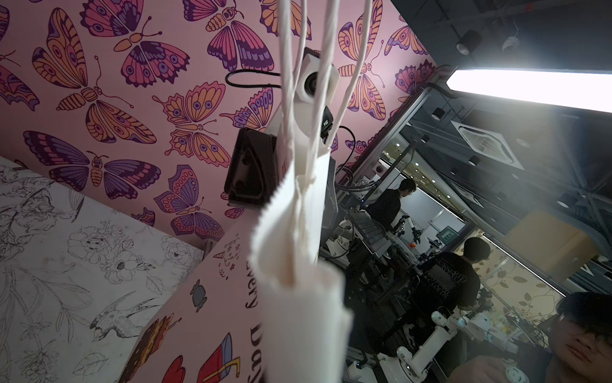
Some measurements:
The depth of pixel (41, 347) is 389 millimeters.
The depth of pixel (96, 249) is 557 millimeters.
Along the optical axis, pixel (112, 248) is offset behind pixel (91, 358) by 164 millimeters.
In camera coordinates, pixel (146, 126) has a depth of 629 millimeters.
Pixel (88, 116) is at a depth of 591 millimeters.
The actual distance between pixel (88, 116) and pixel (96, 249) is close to 320 millimeters.
